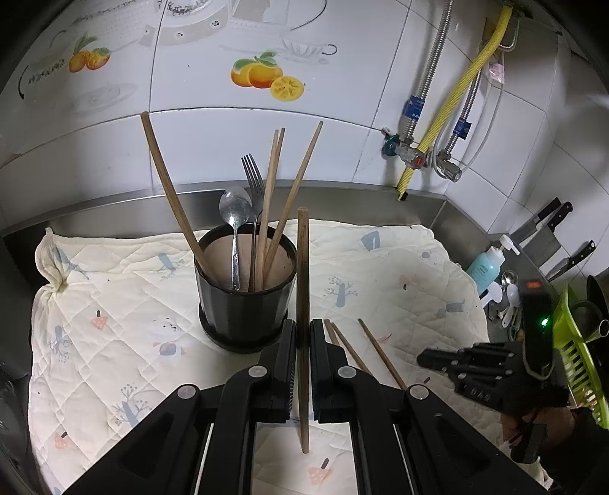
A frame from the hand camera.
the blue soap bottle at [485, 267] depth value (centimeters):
40.3
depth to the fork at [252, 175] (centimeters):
25.2
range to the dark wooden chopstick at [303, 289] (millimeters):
132
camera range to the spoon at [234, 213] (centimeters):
25.5
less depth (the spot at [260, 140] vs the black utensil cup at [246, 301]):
black utensil cup at [246, 301]
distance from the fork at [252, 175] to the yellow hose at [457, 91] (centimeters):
38.1
